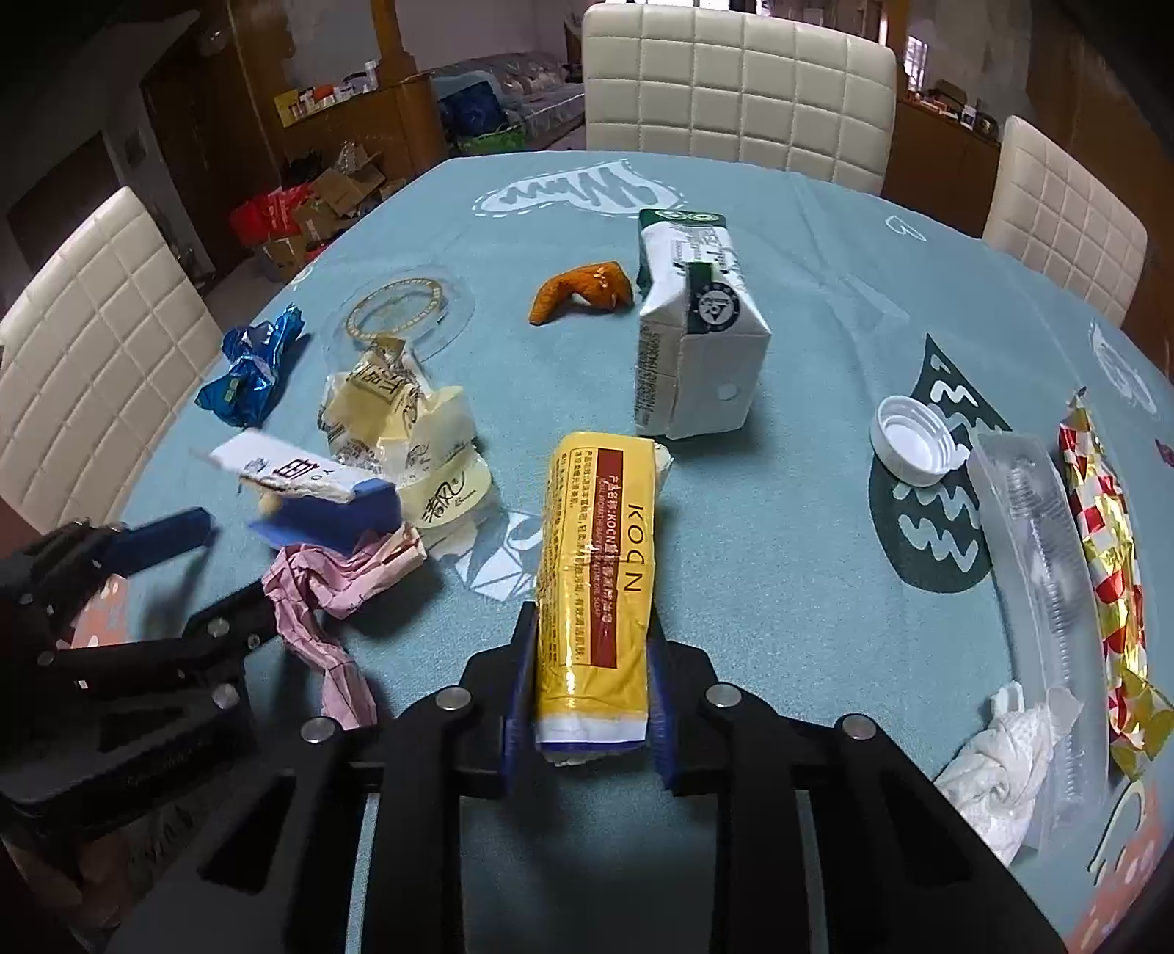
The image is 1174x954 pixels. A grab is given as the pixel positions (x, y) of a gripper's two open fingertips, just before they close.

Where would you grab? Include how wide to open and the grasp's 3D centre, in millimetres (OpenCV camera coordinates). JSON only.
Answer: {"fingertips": [[555, 269], [572, 332]], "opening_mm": 60, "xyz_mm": [-12, -99, 206]}

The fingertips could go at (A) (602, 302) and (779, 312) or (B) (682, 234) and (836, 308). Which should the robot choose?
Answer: A

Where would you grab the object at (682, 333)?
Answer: [[592, 318], [777, 313]]

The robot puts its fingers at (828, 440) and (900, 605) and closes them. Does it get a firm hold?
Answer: No

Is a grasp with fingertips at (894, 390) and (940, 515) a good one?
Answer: Yes

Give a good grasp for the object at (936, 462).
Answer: [[880, 383], [939, 524]]

